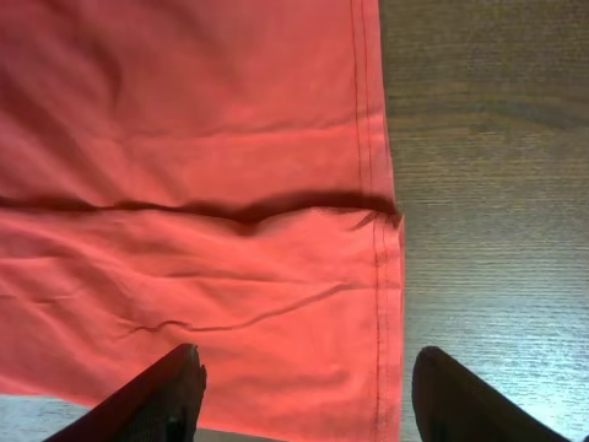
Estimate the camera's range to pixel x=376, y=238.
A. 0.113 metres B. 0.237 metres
B
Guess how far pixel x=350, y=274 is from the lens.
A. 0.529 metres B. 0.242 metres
B
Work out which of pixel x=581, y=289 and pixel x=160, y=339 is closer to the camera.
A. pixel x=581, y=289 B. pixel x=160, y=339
A
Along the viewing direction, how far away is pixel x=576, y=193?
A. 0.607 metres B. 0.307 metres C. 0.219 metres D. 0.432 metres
C
